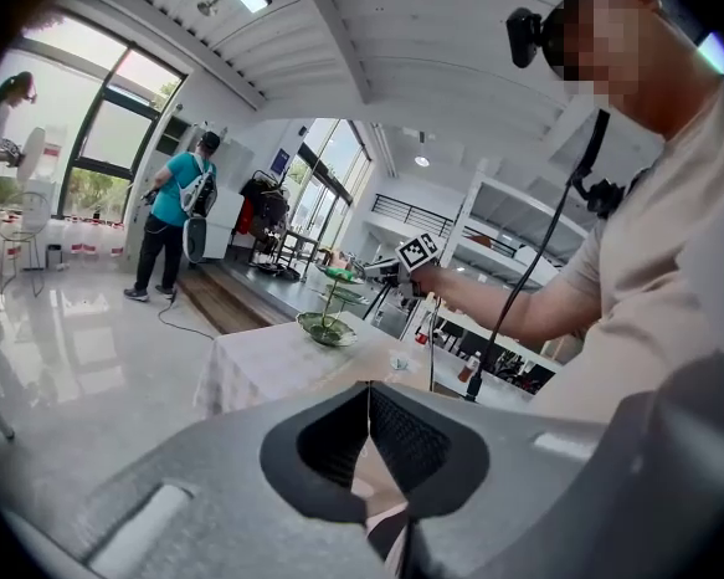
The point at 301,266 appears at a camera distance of 4.4 m.
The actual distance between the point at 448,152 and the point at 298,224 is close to 5.2 m.
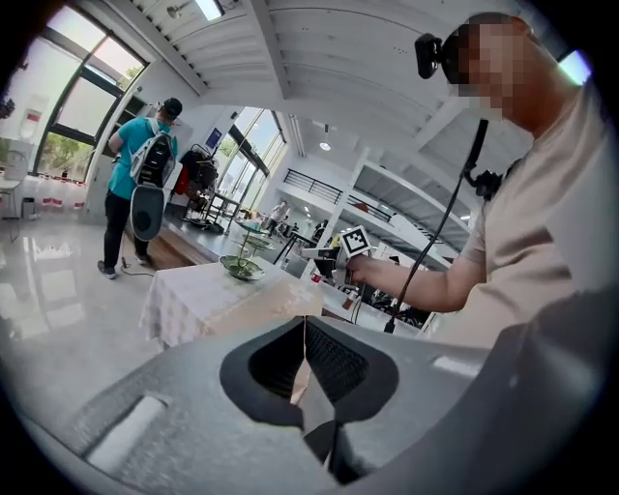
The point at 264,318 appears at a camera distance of 0.5 m.
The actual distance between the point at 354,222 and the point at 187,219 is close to 3.1 m.
